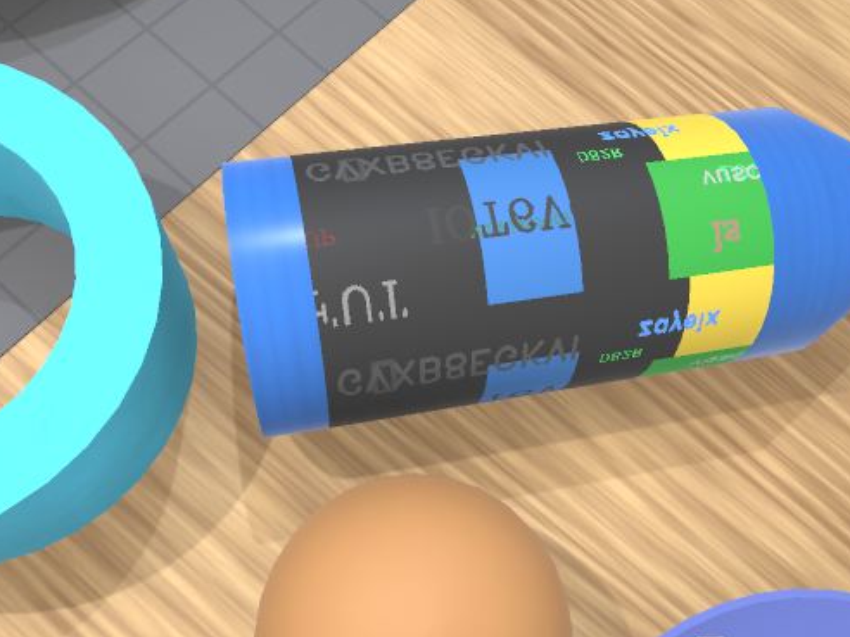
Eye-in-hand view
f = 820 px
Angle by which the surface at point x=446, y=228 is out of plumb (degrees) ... 87
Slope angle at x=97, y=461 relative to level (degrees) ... 90
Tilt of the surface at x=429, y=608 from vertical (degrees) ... 81
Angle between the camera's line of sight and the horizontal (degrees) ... 70
